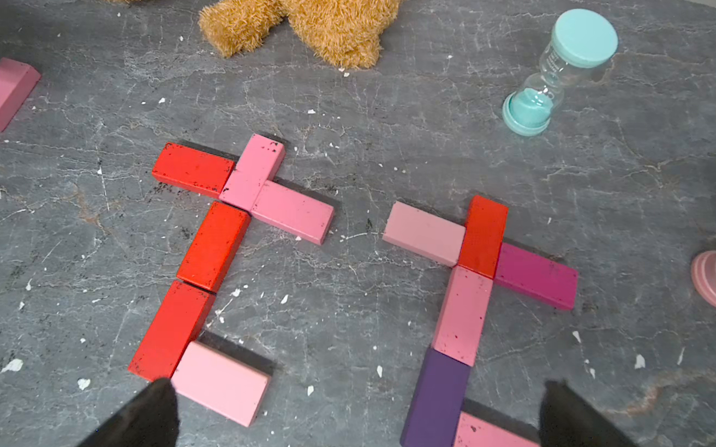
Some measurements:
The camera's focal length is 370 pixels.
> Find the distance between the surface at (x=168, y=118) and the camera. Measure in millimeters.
326 millimeters or so.
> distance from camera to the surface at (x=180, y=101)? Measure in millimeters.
It's roughly 331 millimeters from the lens.
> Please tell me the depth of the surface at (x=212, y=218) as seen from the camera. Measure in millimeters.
That's 287 millimeters.
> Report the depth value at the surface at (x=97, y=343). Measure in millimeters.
Maybe 274 millimeters.
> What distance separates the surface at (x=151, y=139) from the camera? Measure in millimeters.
That's 320 millimeters.
